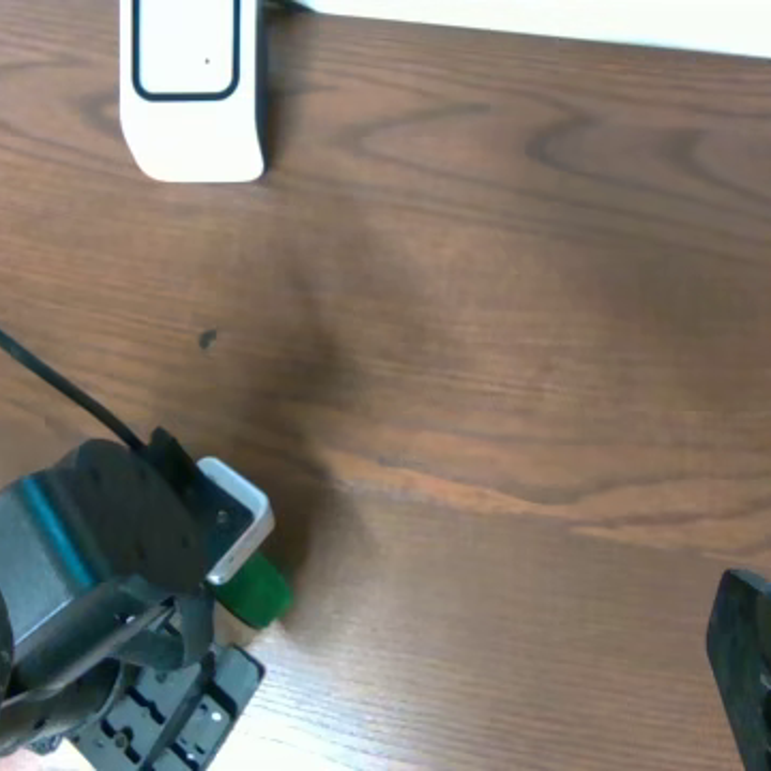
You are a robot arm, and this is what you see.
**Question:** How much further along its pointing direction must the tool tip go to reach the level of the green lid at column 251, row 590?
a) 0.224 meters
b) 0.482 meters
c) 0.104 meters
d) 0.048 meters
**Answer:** a

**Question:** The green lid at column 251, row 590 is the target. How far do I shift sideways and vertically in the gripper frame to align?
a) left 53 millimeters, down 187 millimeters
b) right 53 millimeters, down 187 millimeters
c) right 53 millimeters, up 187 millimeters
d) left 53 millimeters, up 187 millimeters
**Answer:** a

